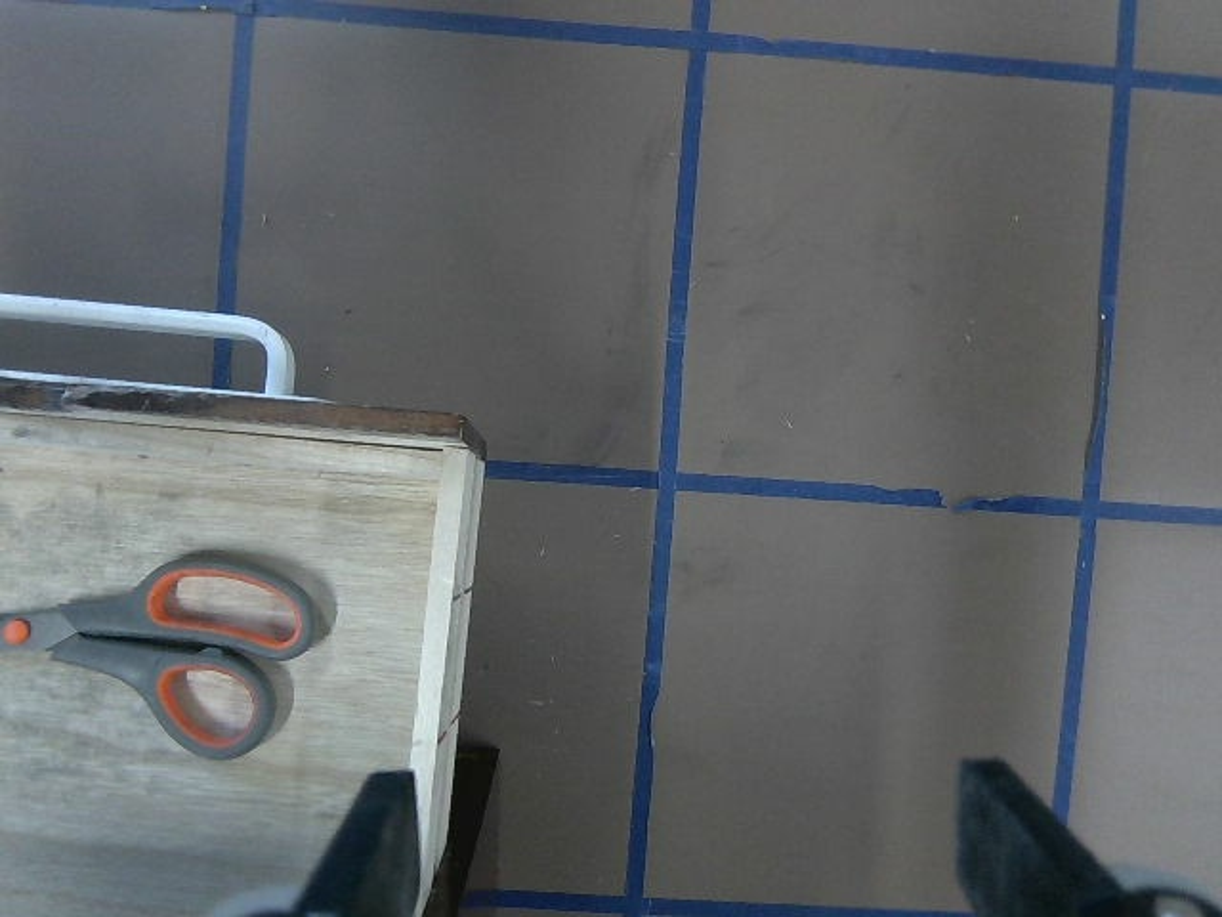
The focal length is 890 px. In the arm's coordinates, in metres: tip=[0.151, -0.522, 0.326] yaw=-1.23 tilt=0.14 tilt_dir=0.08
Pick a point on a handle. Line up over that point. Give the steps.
Handle: at (193, 325)
Going straight down, the gripper lands at: (619, 575)
Error right in the image ~ -0.171 m
Error up in the image ~ 0.120 m
Image right, in the arm's axes = (cos(yaw), sin(yaw)) = (cos(-1.23), sin(-1.23)) = (0.334, -0.942)
Image up, in the arm's axes = (-sin(yaw), cos(yaw)) = (0.942, 0.334)
Move = error right * image right + error up * image up = -0.171 * (0.334, -0.942) + 0.120 * (0.942, 0.334) = (0.056, 0.201) m
Target = tip + move = (0.151, -0.522) + (0.056, 0.201) = (0.207, -0.321) m
Distance to move = sqrt(0.056**2 + 0.201**2) = 0.209 m
Lined up to begin with (within 0.02 m)? 0.209 >= 0.02, so no
